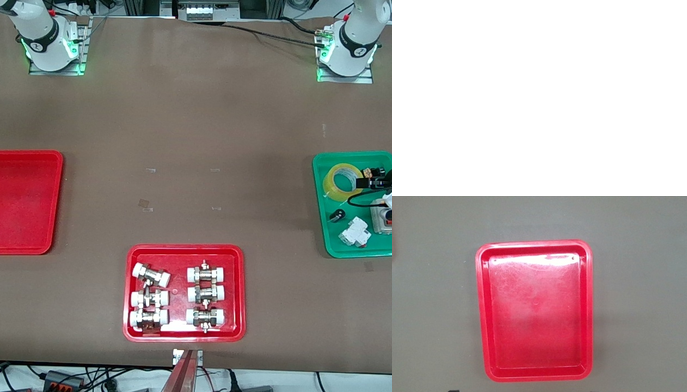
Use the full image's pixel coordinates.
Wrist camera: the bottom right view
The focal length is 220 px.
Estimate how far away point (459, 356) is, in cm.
56.4
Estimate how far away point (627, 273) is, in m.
0.525
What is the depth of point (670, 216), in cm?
50.2
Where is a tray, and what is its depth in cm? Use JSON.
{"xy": [535, 310], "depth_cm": 54.1}
